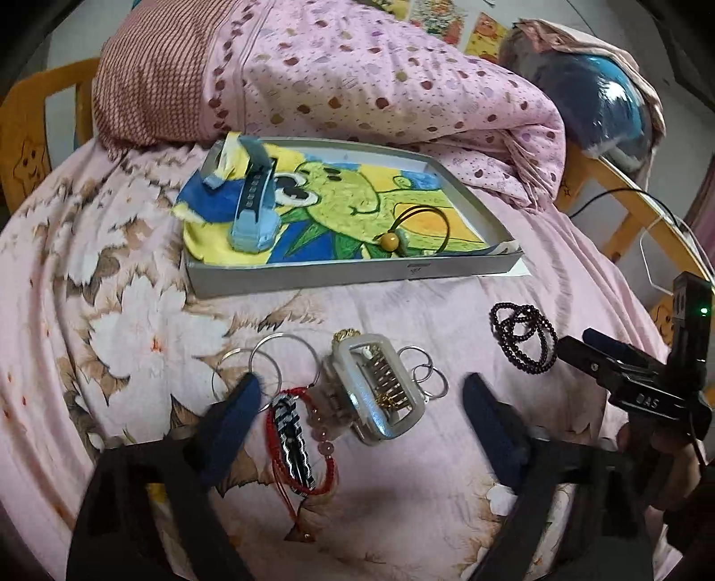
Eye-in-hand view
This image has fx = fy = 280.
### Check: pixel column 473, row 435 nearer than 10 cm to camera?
no

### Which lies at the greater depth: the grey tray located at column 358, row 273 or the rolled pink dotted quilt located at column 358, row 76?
I'd go with the rolled pink dotted quilt.

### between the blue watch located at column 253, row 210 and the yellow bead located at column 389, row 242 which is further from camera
The yellow bead is more distant.

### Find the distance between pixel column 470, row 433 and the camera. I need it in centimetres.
16.4 cm.

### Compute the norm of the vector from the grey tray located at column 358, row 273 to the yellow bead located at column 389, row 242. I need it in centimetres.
Around 6.2 cm.

